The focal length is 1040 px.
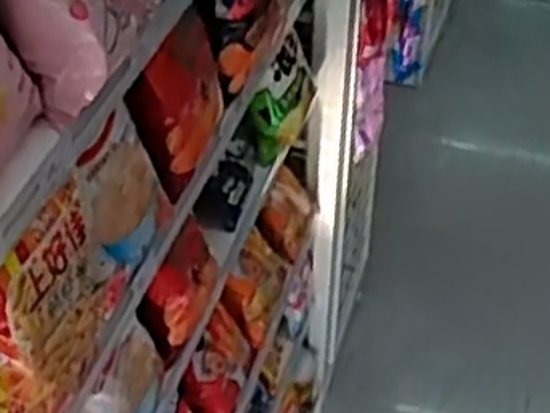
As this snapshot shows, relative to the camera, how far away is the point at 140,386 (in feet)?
3.255

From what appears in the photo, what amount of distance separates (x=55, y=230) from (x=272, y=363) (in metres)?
0.946

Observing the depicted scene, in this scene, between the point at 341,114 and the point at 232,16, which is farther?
the point at 341,114

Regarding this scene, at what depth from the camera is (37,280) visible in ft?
2.268

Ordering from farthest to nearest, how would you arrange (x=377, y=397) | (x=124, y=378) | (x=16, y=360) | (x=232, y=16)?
(x=377, y=397) → (x=232, y=16) → (x=124, y=378) → (x=16, y=360)

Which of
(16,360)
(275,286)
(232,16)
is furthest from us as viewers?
(275,286)

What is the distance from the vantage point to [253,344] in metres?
1.392

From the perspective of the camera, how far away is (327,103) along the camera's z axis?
5.005 feet

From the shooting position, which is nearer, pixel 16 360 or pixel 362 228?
pixel 16 360

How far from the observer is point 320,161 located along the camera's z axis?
1587 mm

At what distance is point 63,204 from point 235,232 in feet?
1.936

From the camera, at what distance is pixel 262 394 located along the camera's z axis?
1.559 meters

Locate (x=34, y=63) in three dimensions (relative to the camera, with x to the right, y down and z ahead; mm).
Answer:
(-169, -101, 718)

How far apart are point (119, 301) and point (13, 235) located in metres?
0.241

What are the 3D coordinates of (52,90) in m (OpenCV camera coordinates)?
(-0.157, -0.082, 0.721)

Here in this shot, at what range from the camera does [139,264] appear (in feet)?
2.976

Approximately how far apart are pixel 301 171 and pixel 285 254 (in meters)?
0.141

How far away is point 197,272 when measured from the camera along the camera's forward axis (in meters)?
1.135

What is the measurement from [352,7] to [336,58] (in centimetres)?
7.7

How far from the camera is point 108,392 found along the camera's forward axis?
0.952 m

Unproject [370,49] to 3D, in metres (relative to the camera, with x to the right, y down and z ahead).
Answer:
(0.141, -0.232, 1.538)

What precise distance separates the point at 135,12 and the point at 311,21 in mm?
712
